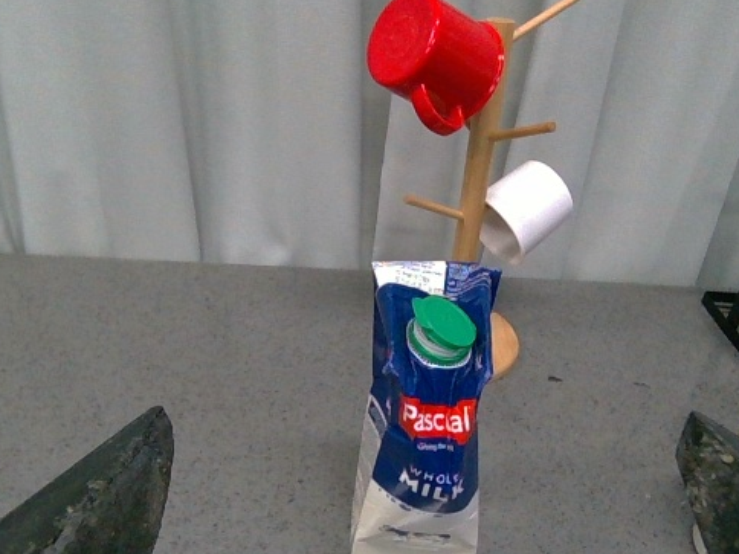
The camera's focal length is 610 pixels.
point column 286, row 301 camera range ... 64.8 cm.
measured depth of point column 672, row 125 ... 63.1 cm.
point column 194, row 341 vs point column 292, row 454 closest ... Point column 292, row 454.
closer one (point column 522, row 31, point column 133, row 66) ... Point column 522, row 31.
